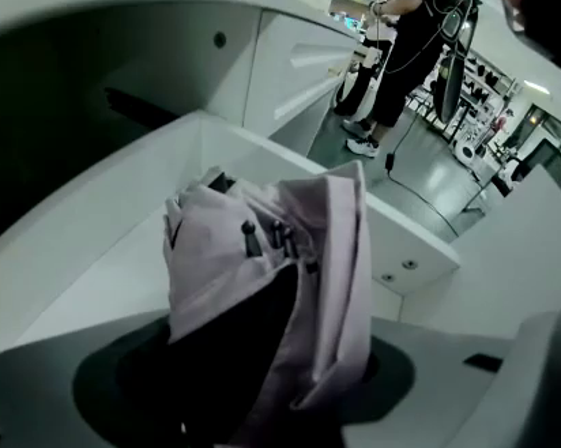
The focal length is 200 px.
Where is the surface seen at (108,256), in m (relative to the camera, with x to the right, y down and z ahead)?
(-0.162, 0.036, 0.155)

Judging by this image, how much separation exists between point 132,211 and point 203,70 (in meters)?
0.17

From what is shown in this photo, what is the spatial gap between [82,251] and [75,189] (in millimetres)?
61

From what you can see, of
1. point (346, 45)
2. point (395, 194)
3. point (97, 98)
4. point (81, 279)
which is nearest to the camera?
point (81, 279)

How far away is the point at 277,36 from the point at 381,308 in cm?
30.1

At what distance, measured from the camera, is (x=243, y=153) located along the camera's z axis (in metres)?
0.20

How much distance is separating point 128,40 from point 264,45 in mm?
194

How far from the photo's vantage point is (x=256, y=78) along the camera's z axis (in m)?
0.17

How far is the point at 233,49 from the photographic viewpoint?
0.15 m

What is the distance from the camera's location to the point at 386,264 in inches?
8.50

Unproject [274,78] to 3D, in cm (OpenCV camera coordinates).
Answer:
(-0.2, -16.2, 19.7)

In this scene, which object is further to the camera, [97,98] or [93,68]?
[97,98]

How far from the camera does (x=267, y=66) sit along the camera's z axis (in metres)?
0.17

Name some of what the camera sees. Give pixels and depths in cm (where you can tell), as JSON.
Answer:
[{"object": "person", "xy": [417, 18]}, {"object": "drawer floor", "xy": [121, 283], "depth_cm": 15.1}]

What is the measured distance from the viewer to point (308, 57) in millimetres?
248

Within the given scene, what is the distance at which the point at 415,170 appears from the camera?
1773 mm

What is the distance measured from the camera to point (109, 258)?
15.5 centimetres

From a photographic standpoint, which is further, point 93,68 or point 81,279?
point 93,68
